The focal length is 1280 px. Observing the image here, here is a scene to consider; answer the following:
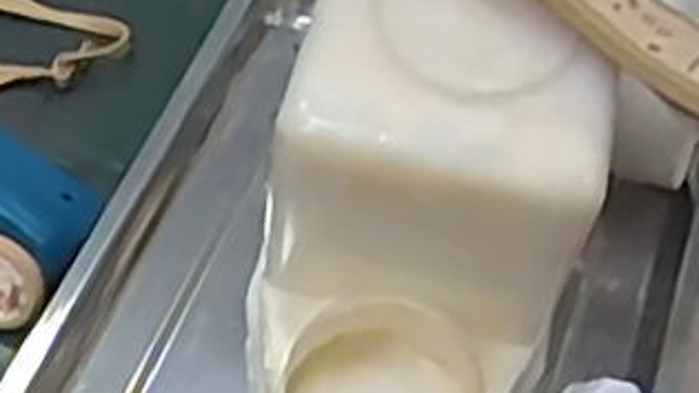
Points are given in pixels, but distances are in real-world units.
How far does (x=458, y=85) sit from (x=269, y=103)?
261 millimetres

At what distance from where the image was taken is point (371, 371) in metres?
0.574

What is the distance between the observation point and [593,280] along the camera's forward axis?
0.730 metres

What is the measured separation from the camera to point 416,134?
496 mm

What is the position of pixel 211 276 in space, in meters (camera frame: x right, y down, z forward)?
(-0.071, 0.042, 0.663)

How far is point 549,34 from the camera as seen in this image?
51.5 cm

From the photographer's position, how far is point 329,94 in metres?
0.501

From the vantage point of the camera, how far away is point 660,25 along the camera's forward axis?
52.0 centimetres

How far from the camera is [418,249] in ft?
1.755

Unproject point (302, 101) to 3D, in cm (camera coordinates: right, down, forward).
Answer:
(-1.8, -3.7, 50.1)

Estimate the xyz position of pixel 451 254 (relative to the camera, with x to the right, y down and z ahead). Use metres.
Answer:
(0.042, 0.024, 0.533)

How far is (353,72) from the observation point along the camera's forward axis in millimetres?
505

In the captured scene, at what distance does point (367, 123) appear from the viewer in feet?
1.634

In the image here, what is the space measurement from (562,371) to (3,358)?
288 millimetres
